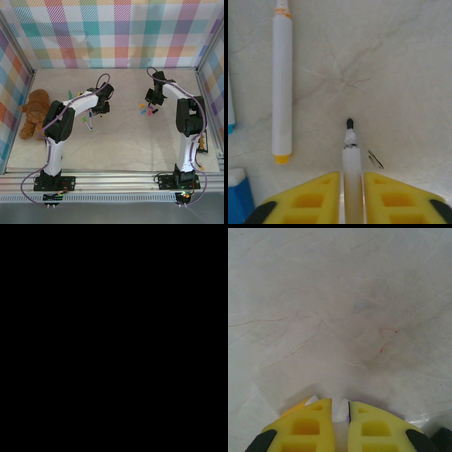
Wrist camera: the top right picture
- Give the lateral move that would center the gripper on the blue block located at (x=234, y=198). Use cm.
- Left 6 centimetres
